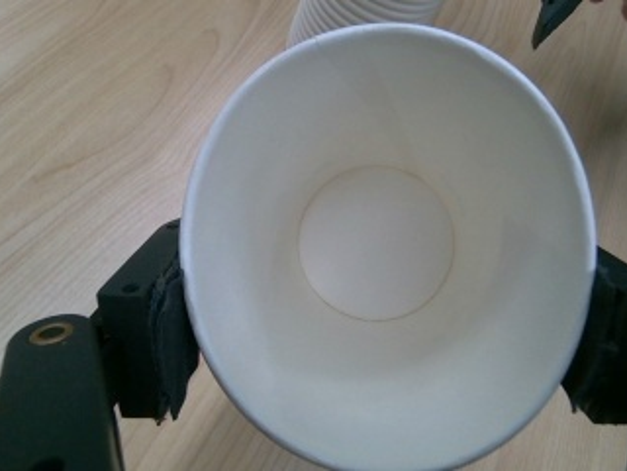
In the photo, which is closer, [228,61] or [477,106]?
[477,106]

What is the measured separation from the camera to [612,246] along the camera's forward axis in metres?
0.304

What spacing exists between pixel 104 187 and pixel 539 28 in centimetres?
23.1

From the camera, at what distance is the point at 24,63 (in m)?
0.222

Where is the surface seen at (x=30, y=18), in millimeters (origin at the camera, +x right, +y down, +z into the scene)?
(-155, -119, 232)

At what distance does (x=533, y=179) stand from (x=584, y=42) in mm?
408

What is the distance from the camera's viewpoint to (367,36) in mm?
79

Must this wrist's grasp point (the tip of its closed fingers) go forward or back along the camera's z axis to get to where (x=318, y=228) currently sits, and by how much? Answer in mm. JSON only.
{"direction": "forward", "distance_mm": 19}

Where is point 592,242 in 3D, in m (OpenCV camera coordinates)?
(0.050, 0.001, 0.075)

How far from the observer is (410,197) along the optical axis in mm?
123

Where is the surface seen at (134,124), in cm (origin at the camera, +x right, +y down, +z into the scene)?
(-9.6, -5.9, 22.7)

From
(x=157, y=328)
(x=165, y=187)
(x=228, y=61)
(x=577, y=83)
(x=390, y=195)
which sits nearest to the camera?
(x=157, y=328)

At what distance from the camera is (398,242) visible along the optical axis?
12.6 centimetres

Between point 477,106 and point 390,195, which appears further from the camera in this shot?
point 390,195

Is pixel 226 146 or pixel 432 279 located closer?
pixel 226 146

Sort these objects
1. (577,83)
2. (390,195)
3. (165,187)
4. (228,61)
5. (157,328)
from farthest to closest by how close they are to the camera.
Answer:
(577,83) → (228,61) → (165,187) → (390,195) → (157,328)

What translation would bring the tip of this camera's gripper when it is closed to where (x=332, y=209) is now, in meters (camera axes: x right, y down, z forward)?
(-0.005, -0.010, 0.017)

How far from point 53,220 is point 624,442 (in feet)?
1.091

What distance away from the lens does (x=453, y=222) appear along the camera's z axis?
0.118 metres

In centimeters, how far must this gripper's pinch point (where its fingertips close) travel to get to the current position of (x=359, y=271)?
2.1

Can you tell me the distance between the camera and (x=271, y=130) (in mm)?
90

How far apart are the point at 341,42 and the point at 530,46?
0.358m

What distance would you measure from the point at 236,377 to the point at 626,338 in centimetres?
6.8

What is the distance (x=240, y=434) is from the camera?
0.618 ft

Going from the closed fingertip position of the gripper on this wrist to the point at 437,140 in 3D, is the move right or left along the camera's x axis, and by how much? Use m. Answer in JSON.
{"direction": "right", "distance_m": 0.019}

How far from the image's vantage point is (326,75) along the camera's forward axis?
0.086 metres

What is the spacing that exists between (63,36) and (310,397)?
0.248m
